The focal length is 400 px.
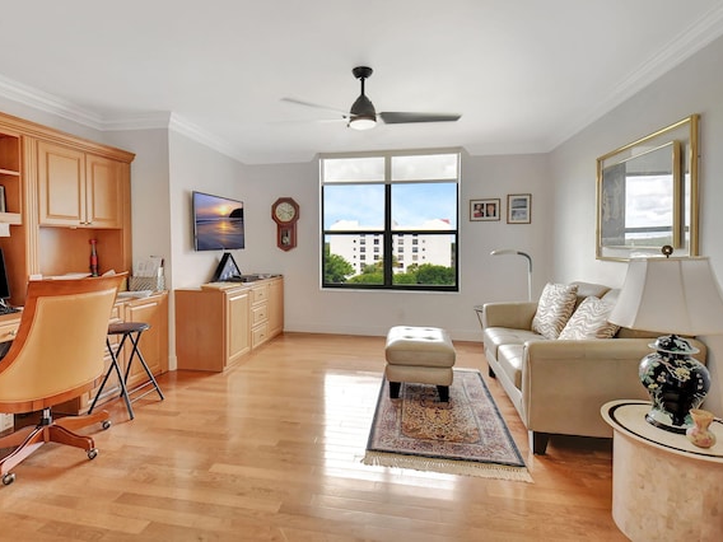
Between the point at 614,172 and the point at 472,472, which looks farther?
the point at 614,172

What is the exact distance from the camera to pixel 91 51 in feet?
8.46

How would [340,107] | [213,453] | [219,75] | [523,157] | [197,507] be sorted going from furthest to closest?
[523,157], [340,107], [219,75], [213,453], [197,507]

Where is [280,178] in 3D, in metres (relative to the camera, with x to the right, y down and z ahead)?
(-1.15, -1.30, 5.64)

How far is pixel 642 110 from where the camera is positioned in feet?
9.99

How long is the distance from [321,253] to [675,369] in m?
4.36

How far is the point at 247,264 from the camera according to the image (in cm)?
573

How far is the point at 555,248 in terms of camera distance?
4.87 m

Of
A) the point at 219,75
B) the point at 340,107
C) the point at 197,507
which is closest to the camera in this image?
the point at 197,507

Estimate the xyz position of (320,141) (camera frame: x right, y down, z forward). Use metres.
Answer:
(-0.52, -1.60, 4.96)

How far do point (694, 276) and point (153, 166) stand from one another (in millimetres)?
4181

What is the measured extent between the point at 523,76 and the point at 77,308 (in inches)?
134

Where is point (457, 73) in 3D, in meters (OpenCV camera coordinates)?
(0.71, -1.47, 3.00)

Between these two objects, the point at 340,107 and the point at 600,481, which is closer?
the point at 600,481

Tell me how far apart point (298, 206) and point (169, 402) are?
10.4ft

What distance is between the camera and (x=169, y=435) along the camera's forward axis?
2620 millimetres

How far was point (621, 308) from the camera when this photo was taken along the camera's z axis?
188 cm

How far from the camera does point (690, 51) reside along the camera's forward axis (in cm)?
248

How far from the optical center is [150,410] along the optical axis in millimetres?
3029

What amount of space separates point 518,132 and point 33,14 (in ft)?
14.3

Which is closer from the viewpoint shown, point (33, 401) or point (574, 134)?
point (33, 401)

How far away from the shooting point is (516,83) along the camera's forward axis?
321cm

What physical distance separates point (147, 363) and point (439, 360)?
8.66ft
